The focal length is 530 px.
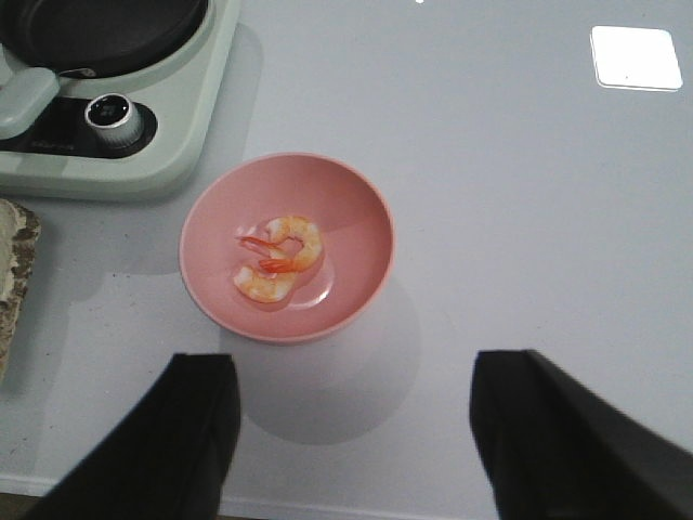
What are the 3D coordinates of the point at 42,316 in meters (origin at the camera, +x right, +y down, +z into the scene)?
(-0.207, 0.048, 0.370)

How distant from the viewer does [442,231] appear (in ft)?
1.30

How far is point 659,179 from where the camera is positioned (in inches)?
16.40

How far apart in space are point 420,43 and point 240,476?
1.283 feet

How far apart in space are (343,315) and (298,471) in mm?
96

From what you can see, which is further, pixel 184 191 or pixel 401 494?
pixel 184 191

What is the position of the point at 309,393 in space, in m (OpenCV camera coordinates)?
(-0.022, 0.094, 0.342)

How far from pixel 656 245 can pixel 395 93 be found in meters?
0.24

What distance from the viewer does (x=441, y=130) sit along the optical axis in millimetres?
445

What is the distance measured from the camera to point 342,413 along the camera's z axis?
0.34 metres

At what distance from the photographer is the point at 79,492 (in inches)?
2.91

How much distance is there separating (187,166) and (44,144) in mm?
95

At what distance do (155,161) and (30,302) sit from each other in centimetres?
13.3

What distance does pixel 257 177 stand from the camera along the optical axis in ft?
1.19

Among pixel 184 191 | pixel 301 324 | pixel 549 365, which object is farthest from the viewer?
pixel 184 191

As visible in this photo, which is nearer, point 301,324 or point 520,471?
point 520,471

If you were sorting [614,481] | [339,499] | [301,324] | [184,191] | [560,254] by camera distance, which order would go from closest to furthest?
[614,481], [339,499], [301,324], [560,254], [184,191]

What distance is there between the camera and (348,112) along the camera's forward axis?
45.7 centimetres

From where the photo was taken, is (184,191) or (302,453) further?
(184,191)

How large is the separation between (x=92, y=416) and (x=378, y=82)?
0.34 m

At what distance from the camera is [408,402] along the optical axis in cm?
33.8

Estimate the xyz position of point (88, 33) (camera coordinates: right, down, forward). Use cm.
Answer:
(-19.9, -16.8, 42.1)

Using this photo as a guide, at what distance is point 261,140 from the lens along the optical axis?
1.453 ft
